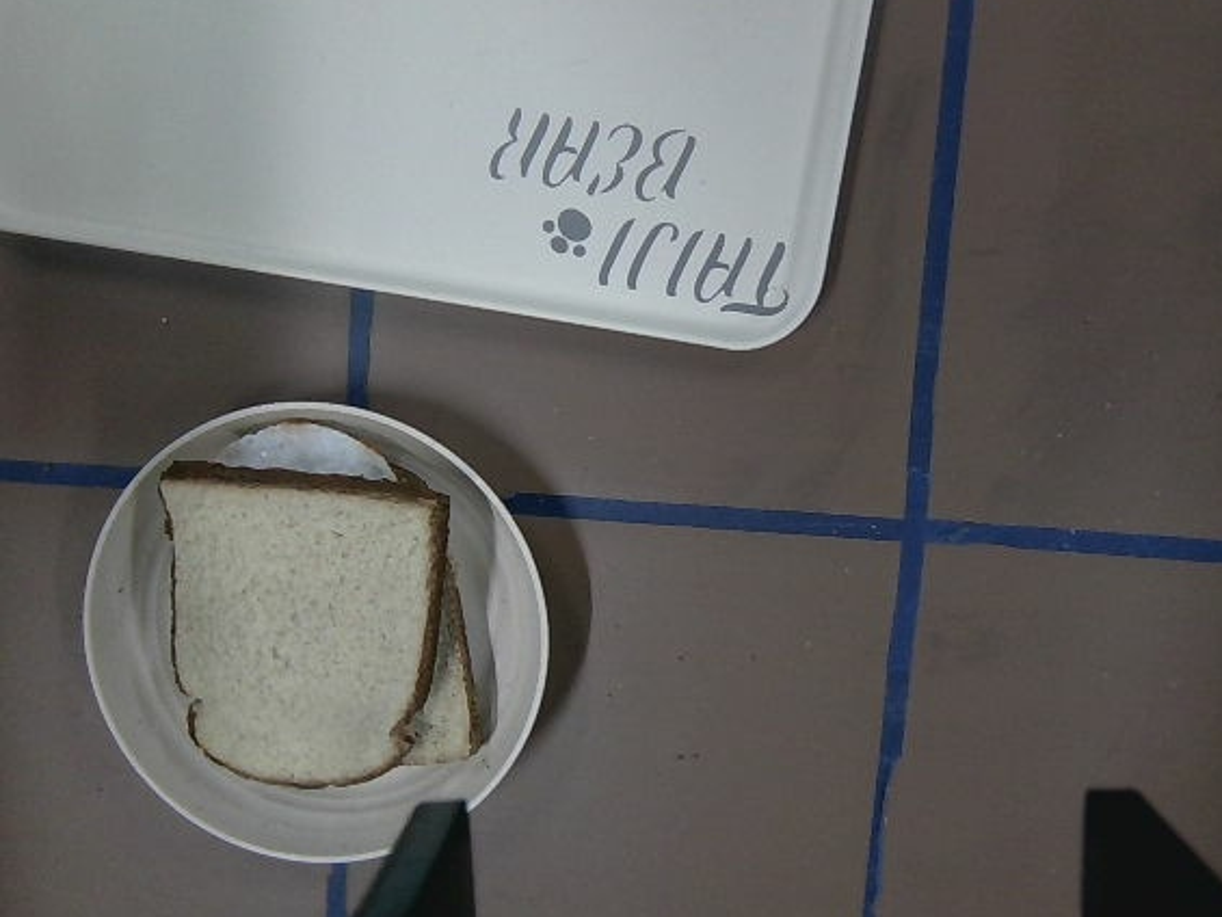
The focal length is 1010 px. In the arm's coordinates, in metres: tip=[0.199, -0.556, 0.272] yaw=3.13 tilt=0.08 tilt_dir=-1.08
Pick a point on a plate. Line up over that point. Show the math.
Plate: pixel (128, 693)
Going straight down, the gripper lands at: (752, 561)
Gap right in the picture ≈ -0.272 m
Gap up in the picture ≈ -0.051 m
Picture right, in the arm's axes = (cos(yaw), sin(yaw)) = (cos(3.13), sin(3.13)) = (-1.000, 0.012)
Picture up, in the arm's axes = (-sin(yaw), cos(yaw)) = (-0.012, -1.000)
Move = gap right × picture right + gap up × picture up = -0.272 × (-1.000, 0.012) + (-0.051) × (-0.012, -1.000) = (0.273, 0.048) m
Target = tip + move = (0.199, -0.556) + (0.273, 0.048) = (0.472, -0.508) m
Length of the move = √(0.273² + 0.048²) = 0.277 m
Already lined up (within 0.02 m)? 0.277 ≥ 0.02, so no
